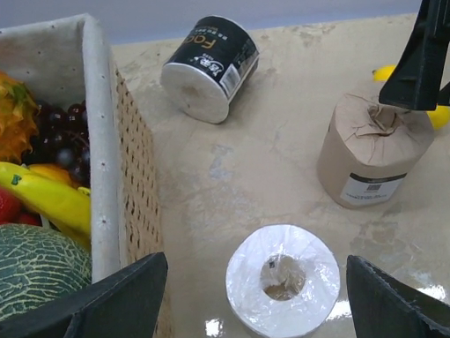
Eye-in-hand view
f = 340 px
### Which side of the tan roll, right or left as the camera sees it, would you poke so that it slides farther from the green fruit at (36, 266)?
Left.

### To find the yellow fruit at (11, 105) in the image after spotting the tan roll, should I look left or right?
Left.

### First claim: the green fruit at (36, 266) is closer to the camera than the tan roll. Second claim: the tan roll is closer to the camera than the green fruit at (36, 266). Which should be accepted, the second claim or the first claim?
The first claim.

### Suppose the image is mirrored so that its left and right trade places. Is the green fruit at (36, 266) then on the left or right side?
Right.

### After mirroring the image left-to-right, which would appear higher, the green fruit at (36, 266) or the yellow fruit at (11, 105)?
The yellow fruit.

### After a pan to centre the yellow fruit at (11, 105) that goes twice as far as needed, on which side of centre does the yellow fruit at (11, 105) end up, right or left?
Right.

